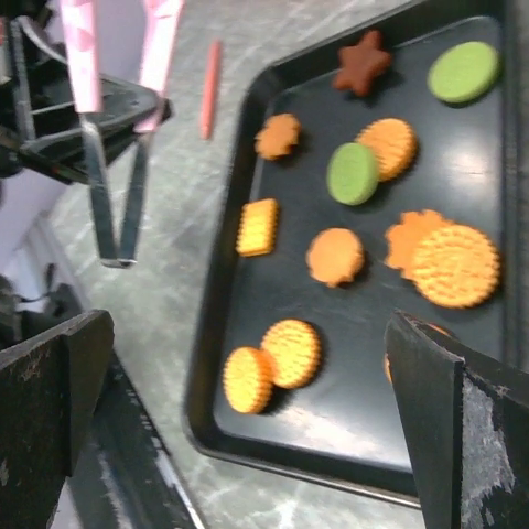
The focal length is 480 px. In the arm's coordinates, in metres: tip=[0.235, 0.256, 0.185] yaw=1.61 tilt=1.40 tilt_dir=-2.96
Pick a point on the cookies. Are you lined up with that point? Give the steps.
Cookies: at (455, 265)
Spot straight below the gripper: (454, 404)
Error right in the image ~ 0.022 m
Error up in the image ~ 0.072 m
Image right, in the arm's axes = (cos(yaw), sin(yaw)) = (cos(1.61), sin(1.61)) = (-0.039, 0.999)
Image up, in the arm's axes = (-sin(yaw), cos(yaw)) = (-0.999, -0.039)
Move = error right * image right + error up * image up = 0.022 * (-0.039, 0.999) + 0.072 * (-0.999, -0.039) = (-0.073, 0.019) m
Target = tip + move = (0.235, 0.256) + (-0.073, 0.019) = (0.162, 0.275) m
Length of the move = sqrt((-0.073)**2 + 0.019**2) = 0.075 m
Lined up (within 0.02 m)? 0.075 >= 0.02, so no
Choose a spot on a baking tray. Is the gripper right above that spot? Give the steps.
Baking tray: at (452, 164)
Spot straight below the gripper: (454, 404)
Error right in the image ~ 0.028 m
Error up in the image ~ 0.152 m
Image right, in the arm's axes = (cos(yaw), sin(yaw)) = (cos(1.61), sin(1.61)) = (-0.039, 0.999)
Image up, in the arm's axes = (-sin(yaw), cos(yaw)) = (-0.999, -0.039)
Move = error right * image right + error up * image up = 0.028 * (-0.039, 0.999) + 0.152 * (-0.999, -0.039) = (-0.153, 0.022) m
Target = tip + move = (0.235, 0.256) + (-0.153, 0.022) = (0.082, 0.278) m
Length of the move = sqrt((-0.153)**2 + 0.022**2) = 0.155 m
Lined up (within 0.02 m)? 0.155 >= 0.02, so no
